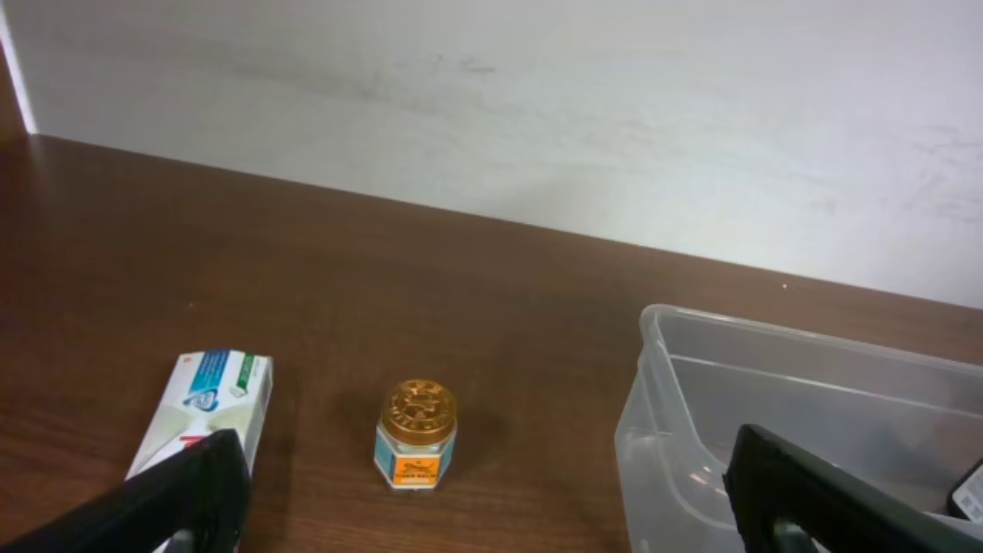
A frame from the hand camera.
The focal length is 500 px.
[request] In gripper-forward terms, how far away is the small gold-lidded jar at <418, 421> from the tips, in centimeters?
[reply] 12.6 centimeters ahead.
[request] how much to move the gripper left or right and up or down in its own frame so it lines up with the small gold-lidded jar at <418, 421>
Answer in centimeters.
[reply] Go 3.8 centimeters to the left and 10.6 centimeters down.
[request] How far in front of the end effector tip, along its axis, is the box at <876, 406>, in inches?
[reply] About 7.0 inches along the axis.
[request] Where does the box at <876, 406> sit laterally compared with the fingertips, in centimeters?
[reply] 24.5 centimeters to the right.
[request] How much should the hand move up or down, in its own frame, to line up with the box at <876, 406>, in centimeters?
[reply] The up/down move of the end effector in its own frame that lines it up with the box at <876, 406> is 14.1 centimeters down.
